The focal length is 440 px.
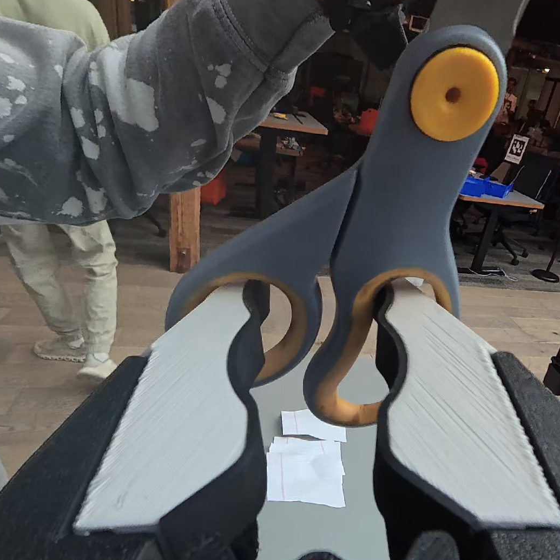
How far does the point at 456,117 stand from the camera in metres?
0.095

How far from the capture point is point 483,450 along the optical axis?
68 millimetres

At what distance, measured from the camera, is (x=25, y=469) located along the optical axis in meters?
0.073

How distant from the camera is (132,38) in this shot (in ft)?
1.078

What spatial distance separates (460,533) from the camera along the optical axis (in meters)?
0.059

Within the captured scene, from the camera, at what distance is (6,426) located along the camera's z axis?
177.4 cm

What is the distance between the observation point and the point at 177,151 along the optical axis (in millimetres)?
329

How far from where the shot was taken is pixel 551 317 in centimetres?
309.8

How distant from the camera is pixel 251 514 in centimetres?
7.6
